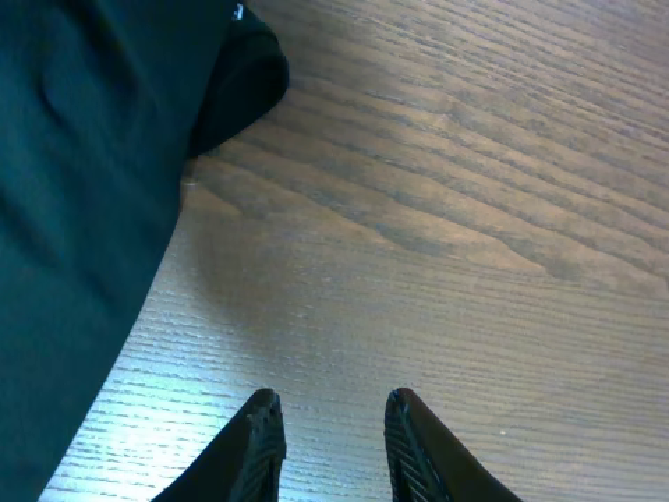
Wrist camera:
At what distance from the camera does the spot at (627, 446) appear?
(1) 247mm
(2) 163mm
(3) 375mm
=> (1)
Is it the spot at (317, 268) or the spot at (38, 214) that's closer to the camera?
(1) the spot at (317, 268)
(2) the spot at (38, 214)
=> (2)
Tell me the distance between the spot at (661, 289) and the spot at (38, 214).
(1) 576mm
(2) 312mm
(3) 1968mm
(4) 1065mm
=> (2)
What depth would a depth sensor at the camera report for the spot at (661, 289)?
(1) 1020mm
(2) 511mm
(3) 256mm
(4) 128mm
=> (3)
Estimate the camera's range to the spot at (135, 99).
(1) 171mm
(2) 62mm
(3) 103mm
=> (1)
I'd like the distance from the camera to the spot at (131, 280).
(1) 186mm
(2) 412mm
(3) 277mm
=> (1)
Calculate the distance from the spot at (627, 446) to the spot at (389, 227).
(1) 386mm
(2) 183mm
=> (2)
